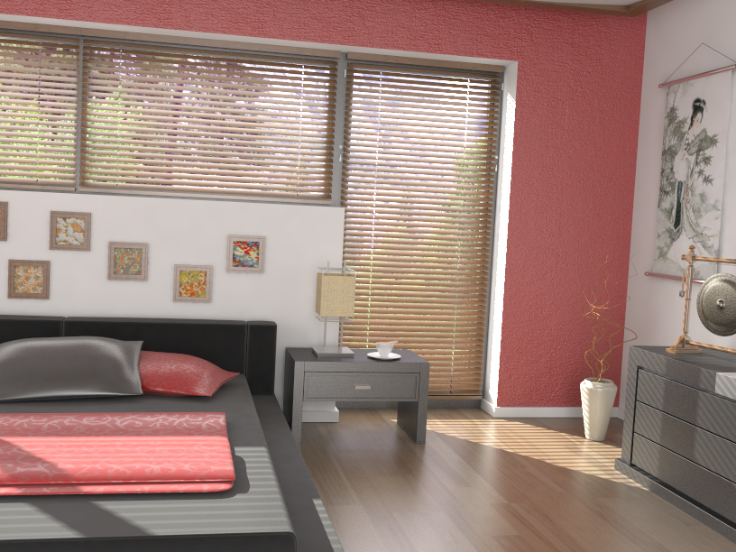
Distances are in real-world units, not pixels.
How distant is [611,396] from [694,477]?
1.02m

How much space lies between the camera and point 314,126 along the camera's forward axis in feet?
15.3

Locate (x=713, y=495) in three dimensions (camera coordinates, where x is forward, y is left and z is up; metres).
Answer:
(3.21, -1.37, -0.87)

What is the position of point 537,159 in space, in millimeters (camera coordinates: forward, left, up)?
(4734, -996, 689)

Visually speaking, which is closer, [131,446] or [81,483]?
[81,483]

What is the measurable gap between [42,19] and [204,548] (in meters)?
3.17

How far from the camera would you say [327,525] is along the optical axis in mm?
2507

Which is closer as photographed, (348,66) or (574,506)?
(574,506)

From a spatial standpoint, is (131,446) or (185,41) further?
(185,41)

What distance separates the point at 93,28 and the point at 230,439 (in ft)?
8.39

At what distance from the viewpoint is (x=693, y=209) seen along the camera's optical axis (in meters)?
4.29

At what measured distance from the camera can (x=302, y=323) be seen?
4.42 m

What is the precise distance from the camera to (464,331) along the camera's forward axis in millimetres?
4914

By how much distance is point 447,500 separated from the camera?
3.34 metres

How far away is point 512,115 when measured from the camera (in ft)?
15.5

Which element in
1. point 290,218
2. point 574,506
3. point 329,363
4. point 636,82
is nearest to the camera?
point 574,506

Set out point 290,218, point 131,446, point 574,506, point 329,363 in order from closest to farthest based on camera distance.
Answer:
point 131,446 → point 574,506 → point 329,363 → point 290,218

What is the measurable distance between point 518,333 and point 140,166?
240cm

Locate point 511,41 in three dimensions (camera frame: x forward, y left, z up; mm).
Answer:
(4641, -832, 1356)

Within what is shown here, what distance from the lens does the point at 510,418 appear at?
4.80 metres

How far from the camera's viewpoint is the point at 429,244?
4810 mm

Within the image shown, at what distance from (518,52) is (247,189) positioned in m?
1.76

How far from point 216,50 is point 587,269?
2.53 m
